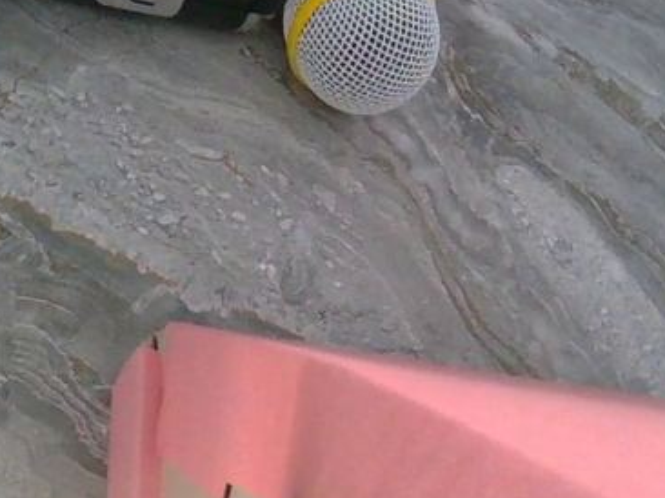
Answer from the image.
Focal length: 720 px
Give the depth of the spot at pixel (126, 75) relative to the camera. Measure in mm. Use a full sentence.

Measured from the camera, the spot at pixel (126, 75) is 218 mm away.

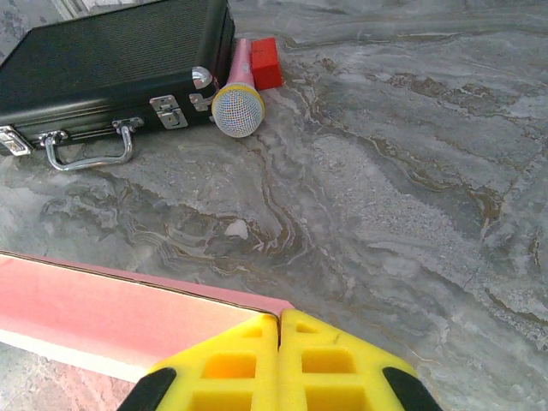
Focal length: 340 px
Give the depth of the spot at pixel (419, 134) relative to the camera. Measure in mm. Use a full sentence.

Measured from the camera, the spot at pixel (419, 134) is 309 mm away.

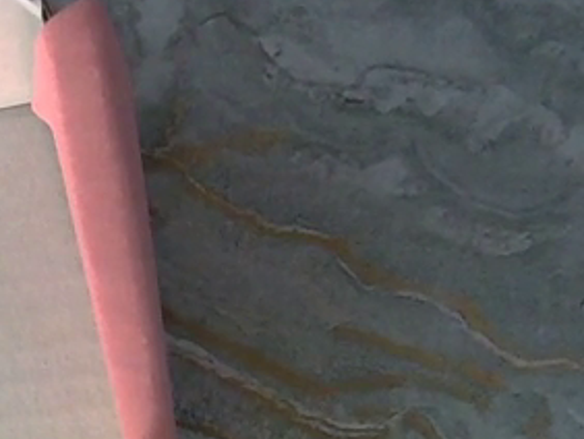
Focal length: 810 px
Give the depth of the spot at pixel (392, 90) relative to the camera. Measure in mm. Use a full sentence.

Measured from the camera, the spot at pixel (392, 90) is 108 mm away.

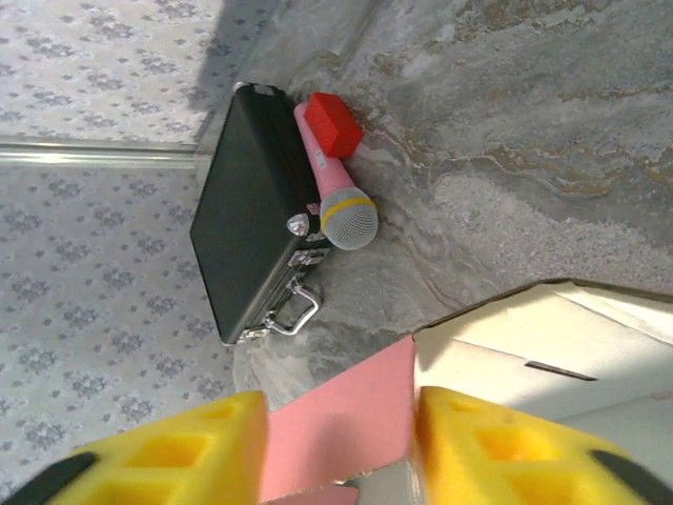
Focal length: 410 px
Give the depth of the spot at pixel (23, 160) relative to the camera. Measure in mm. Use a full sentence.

Measured from the camera, the spot at pixel (23, 160) is 702 mm away.

